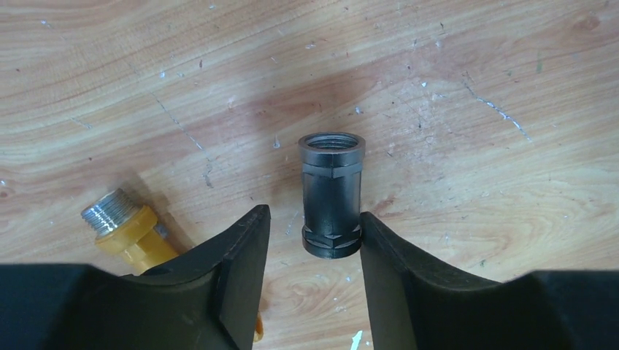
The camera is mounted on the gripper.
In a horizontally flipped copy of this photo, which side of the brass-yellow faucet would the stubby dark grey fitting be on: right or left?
left
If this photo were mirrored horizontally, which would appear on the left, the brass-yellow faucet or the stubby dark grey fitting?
the stubby dark grey fitting
